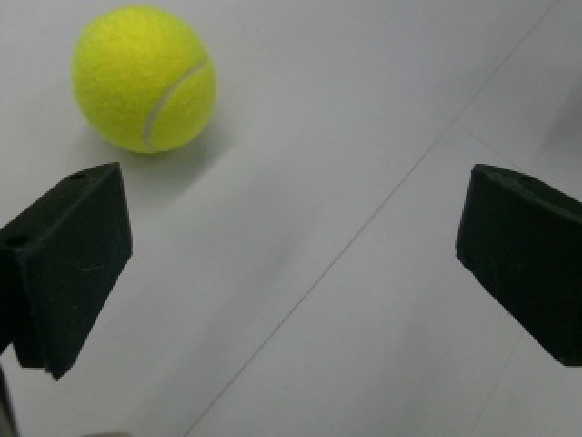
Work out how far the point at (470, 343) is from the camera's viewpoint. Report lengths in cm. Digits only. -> 19.6
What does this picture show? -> A wrist or gripper camera looks down past two dark gripper fingers at a yellow-green tennis ball on a pale surface with thin lines across it.
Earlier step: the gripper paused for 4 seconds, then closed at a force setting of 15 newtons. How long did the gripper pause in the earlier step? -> The gripper paused for 4 seconds.
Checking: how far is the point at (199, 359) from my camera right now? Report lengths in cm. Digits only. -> 16.8
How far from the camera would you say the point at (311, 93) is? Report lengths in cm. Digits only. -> 24.9
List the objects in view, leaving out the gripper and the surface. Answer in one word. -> Ball
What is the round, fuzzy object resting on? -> It is resting on a pale, flat surface.
